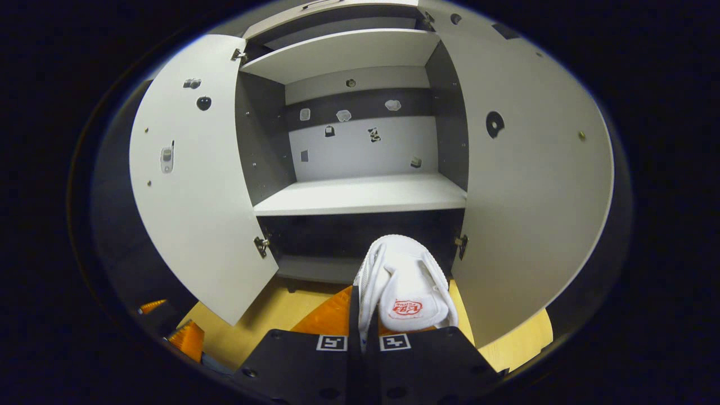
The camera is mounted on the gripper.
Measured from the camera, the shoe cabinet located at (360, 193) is 41.6 centimeters away.
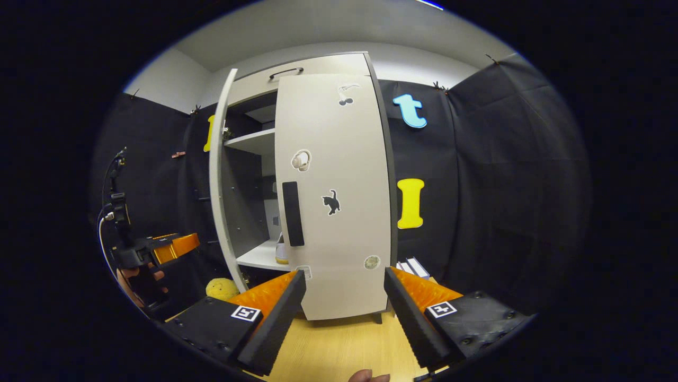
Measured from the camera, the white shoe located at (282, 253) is 47.3 centimeters away.
